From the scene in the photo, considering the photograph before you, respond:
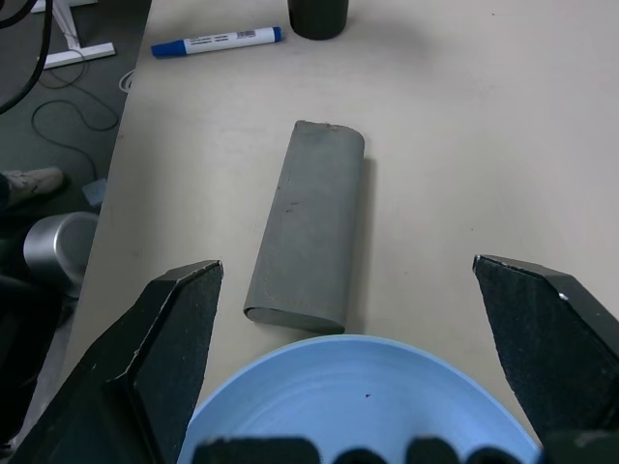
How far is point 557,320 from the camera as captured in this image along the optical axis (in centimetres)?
7.1

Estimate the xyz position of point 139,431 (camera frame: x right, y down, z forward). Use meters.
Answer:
(-0.028, 0.033, 0.063)

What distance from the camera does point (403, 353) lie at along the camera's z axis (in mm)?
198

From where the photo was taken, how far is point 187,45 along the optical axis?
35.5 cm

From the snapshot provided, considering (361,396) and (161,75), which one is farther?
(161,75)

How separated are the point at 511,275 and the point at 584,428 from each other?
0.032 meters

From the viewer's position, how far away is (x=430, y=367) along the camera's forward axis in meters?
0.197

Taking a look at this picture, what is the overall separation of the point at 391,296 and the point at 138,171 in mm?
205

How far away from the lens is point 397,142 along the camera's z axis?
0.307 m

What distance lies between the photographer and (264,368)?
19.0cm

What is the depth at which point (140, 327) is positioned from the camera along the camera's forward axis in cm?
6.7

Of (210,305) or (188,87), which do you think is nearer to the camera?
(210,305)

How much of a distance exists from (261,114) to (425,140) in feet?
0.450

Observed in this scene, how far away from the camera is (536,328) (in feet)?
0.251

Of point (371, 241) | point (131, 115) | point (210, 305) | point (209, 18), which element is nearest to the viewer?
point (210, 305)

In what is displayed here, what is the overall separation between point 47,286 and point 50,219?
0.221 feet

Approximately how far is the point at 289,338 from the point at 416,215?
0.407ft

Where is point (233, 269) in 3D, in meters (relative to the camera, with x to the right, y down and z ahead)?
(-0.046, 0.023, 0.242)

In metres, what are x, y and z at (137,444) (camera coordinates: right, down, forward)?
(-0.028, 0.035, 0.063)

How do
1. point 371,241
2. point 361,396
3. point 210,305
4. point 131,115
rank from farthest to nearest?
point 131,115, point 371,241, point 361,396, point 210,305

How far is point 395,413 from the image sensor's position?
0.194m

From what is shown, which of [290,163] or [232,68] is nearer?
[290,163]

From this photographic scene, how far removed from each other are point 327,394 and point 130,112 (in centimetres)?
27.4
